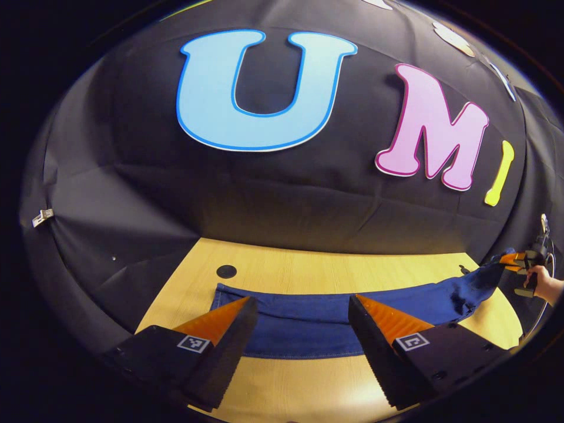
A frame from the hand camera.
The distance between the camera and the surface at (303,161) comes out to 13.4 inches.
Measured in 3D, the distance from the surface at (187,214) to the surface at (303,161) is 13.4 inches.
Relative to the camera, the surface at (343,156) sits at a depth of 12.9 inches.
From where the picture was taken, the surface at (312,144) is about 12.5 inches away.
